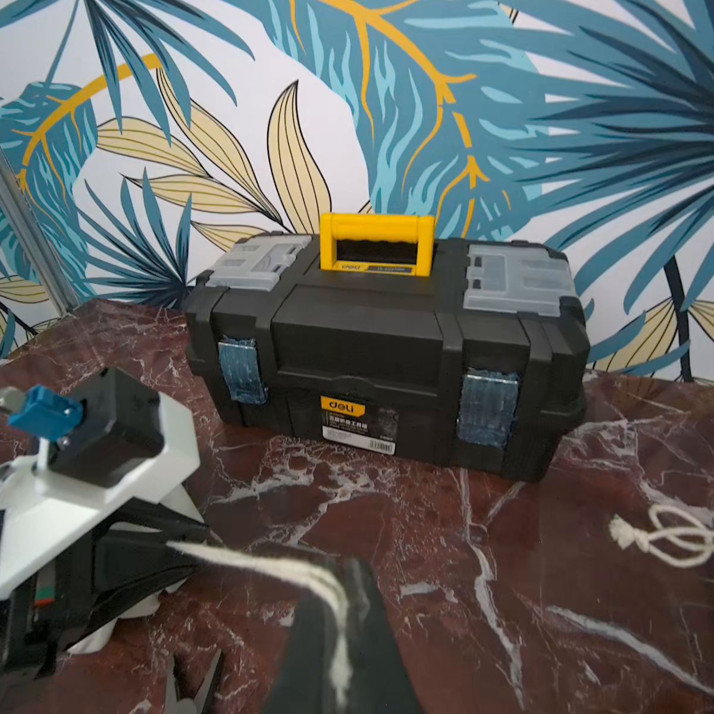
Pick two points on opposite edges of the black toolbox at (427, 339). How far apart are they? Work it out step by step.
Real size ≈ 38.7 cm
Edge pixels: (192, 293), (583, 371)
Apparent size = √((583 − 192)² + (371 − 293)²) = 399 px
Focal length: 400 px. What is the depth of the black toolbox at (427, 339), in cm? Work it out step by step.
Depth = focal length × real size / apparent size = 400 × 38.7 / 399 = 38.8 cm
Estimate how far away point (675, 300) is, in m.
0.503
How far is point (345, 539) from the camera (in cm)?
40.2
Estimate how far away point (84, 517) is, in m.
0.157
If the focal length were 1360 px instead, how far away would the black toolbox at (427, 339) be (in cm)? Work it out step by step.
Depth = focal length × real size / apparent size = 1360 × 38.7 / 399 = 131.9 cm
